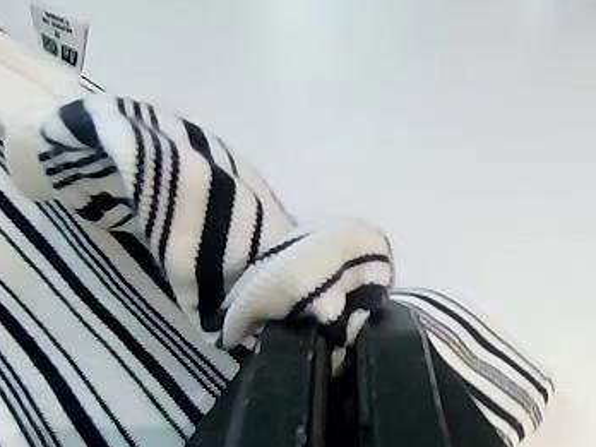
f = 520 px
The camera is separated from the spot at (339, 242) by 3.4 in.
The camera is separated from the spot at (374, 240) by 3.6 in.
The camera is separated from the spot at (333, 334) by 3.0 in.
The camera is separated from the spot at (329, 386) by 2.8 in.
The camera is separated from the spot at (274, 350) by 2.9 in.
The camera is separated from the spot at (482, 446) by 2.3 in.
